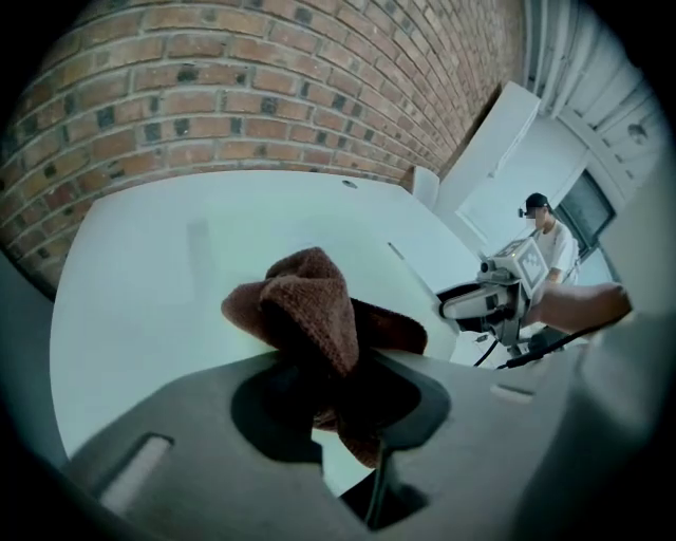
Q: Work out which of the spot at pixel (276, 229) and the spot at pixel (227, 266) is closer to the camera.
A: The spot at pixel (227, 266)
Q: What is the depth value of the spot at pixel (213, 193)? (in m)
A: Roughly 0.261 meters
Q: Tell me the distance between the camera and the spot at pixel (219, 264). (in m)
A: Roughly 0.187 meters
Q: Using depth, how far is the spot at pixel (276, 229) from the spot at pixel (350, 146)? (in m)
A: Roughly 0.457 meters
Q: So how far away from us is the spot at pixel (189, 268) in this picture? (in m)
A: Roughly 0.166 meters
Q: Checking: how far is the spot at pixel (350, 146) from my camera right now? (in m)
A: Roughly 0.490 meters
Q: depth of the spot at pixel (468, 309)
(in m)
A: Roughly 0.175 meters
